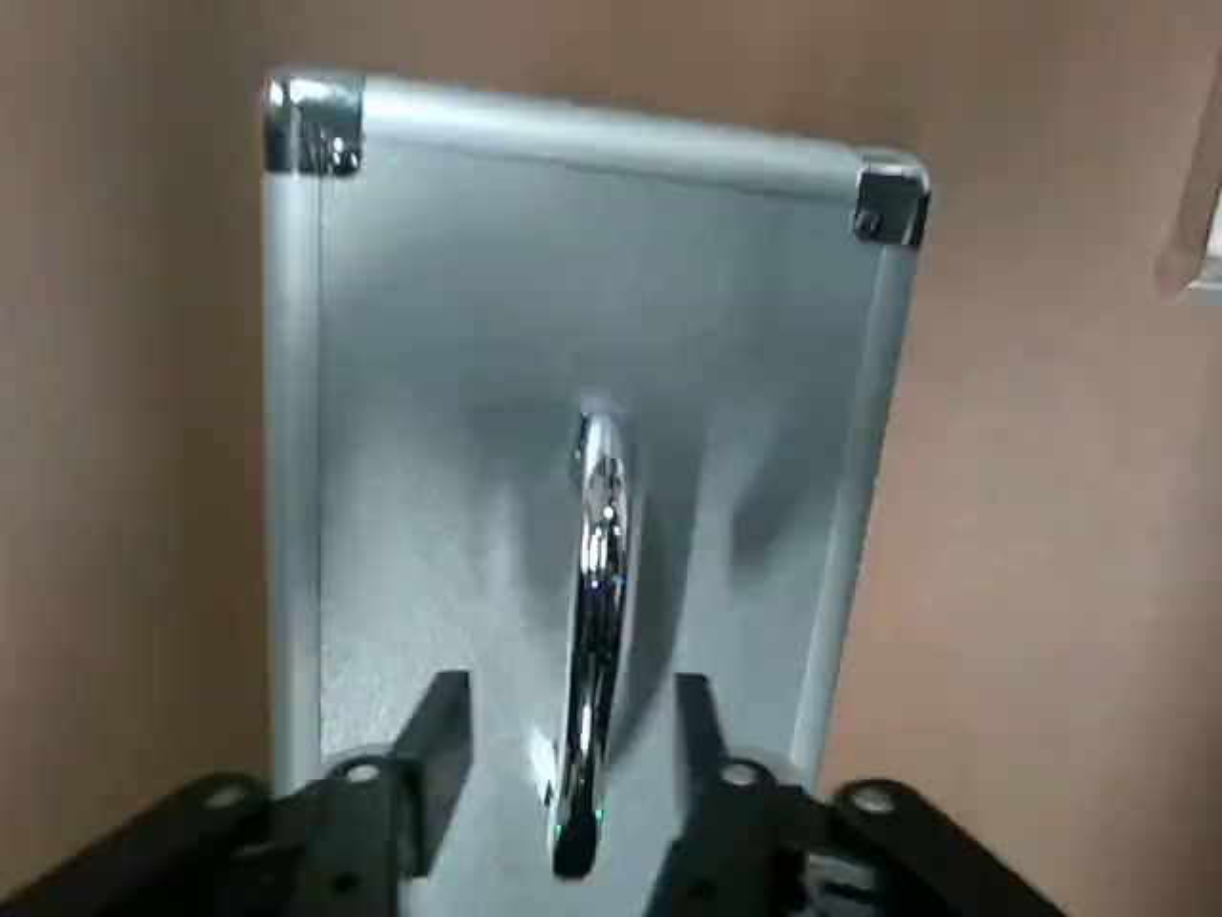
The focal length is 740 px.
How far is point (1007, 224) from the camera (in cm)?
34.2
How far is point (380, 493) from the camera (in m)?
0.17
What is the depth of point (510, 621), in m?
0.18
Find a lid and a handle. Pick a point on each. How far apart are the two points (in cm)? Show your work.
Lid: at (422, 383), depth ~ 16.2 cm
Handle: at (594, 556), depth ~ 14.8 cm
Difference across the image ~ 5.3 cm
Depth difference = 16.2 - 14.8 = 1.4 cm
Distance = sqrt(difference across the image**2 + depth difference**2) = sqrt(5.3**2 + 1.4**2) = 5.5 cm
